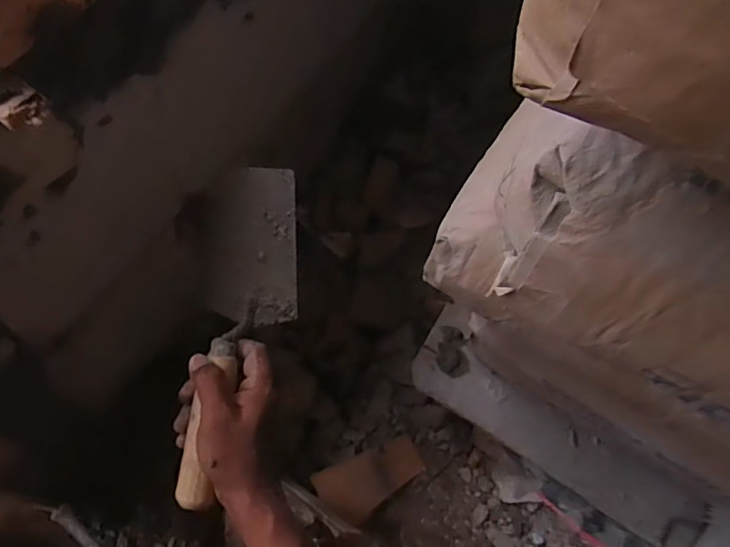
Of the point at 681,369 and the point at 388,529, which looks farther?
the point at 388,529

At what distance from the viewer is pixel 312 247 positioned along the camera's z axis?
0.823m

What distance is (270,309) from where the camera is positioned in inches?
19.73

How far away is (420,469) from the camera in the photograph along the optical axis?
0.709 meters

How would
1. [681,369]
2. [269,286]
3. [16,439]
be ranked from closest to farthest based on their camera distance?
[681,369]
[269,286]
[16,439]

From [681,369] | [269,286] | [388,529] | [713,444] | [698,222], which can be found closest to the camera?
[698,222]

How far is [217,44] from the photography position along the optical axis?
1.876 feet

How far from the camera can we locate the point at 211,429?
42.9 centimetres

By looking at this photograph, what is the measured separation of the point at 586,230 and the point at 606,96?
0.083 meters

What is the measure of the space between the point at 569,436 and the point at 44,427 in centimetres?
60.5

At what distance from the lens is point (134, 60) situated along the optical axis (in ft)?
1.605

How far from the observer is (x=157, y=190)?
2.025 feet

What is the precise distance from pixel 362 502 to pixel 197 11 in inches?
22.87

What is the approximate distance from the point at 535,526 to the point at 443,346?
26.2 centimetres

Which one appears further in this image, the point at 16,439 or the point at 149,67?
the point at 16,439

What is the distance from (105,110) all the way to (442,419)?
544 millimetres

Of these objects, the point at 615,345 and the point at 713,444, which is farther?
the point at 713,444

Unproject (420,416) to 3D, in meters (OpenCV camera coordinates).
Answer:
(0.076, 0.195, 0.742)

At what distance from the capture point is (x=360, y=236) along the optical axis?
0.855 metres

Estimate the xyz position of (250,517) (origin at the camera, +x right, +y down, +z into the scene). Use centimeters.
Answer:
(-8.7, 18.7, 41.7)

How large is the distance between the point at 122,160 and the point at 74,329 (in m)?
0.195

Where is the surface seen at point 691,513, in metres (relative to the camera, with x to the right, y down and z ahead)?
(0.385, 0.283, 0.643)

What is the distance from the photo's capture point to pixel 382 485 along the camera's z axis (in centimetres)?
69.3
